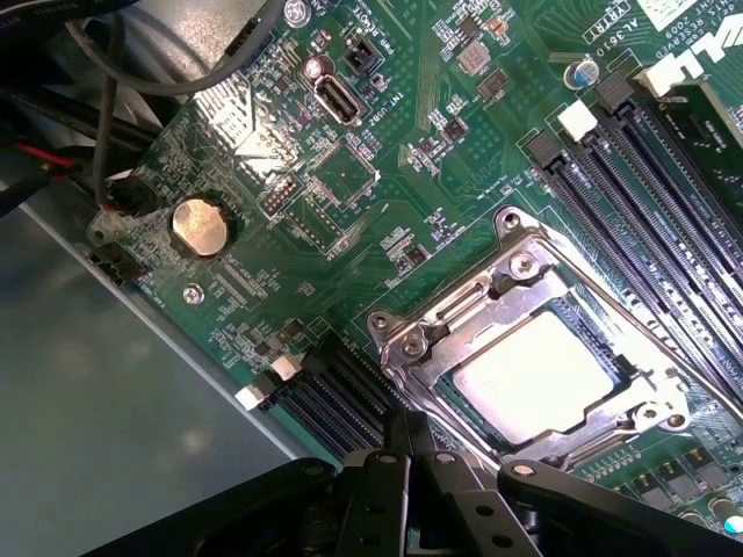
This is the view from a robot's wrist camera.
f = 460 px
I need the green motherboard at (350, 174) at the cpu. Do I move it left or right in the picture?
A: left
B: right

B

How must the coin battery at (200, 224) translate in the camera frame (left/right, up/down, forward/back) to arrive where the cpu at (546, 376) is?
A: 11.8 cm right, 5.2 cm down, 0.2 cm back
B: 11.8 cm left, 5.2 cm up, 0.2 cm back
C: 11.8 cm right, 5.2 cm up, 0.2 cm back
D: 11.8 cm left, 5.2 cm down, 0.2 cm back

A

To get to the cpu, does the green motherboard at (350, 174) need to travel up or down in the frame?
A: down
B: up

A

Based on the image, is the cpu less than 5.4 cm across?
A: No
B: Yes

B

